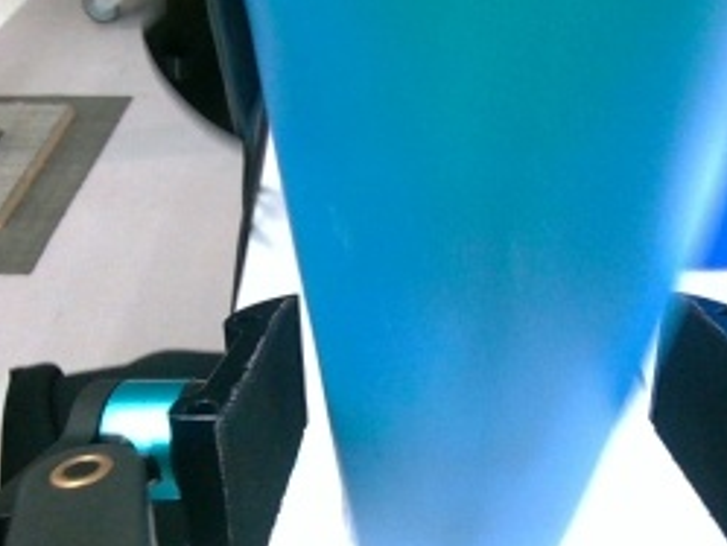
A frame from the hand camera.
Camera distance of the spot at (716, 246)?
0.274 m.
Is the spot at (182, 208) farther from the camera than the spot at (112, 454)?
Yes.
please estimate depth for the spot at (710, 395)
0.083 m.
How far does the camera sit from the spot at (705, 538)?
0.207 m.
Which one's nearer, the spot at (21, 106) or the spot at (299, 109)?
The spot at (299, 109).
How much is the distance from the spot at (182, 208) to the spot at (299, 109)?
1.525 m.
